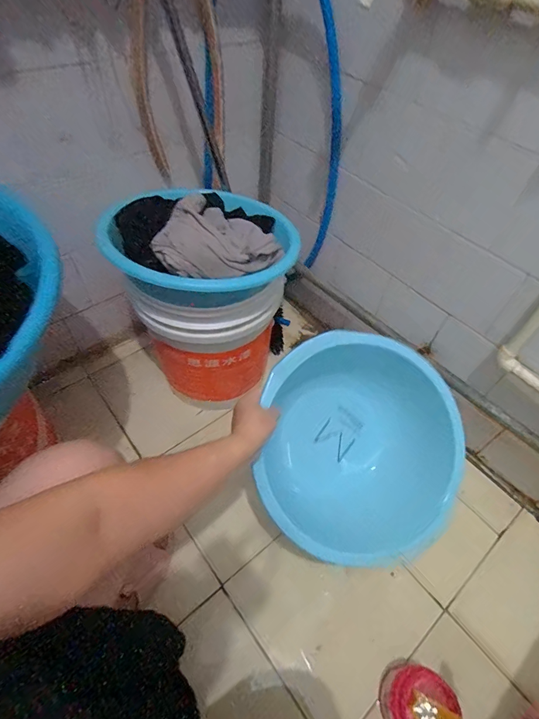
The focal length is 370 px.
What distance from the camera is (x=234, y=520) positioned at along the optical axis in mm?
767

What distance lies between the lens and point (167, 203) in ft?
2.289

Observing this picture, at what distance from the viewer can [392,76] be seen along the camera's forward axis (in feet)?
2.017

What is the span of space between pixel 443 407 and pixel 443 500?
0.493ft

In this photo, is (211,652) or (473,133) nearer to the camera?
(473,133)

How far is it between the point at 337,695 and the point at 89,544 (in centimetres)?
56.7

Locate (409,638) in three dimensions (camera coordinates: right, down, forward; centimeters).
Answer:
(25.7, 51.0, 66.4)

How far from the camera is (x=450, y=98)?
574mm

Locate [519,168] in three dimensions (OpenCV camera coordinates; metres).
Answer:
(0.379, -0.288, 0.553)

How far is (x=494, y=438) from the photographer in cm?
82.7

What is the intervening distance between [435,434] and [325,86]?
0.702 metres

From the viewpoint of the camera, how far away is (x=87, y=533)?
302mm

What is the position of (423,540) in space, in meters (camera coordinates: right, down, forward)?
(0.244, 0.286, 0.575)

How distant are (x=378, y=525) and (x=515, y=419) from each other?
351 mm

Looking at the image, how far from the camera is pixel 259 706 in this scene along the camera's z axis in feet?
1.949

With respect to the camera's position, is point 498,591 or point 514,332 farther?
point 498,591

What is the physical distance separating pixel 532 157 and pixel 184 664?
3.188 feet

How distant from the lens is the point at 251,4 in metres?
0.681

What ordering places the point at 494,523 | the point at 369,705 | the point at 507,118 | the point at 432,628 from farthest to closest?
the point at 494,523 > the point at 432,628 > the point at 369,705 > the point at 507,118

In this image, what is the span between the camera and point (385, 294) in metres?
0.861

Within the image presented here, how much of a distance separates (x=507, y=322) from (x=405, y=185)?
325 mm

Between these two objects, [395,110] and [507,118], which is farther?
[395,110]

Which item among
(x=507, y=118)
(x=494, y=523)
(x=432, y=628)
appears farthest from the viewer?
(x=494, y=523)
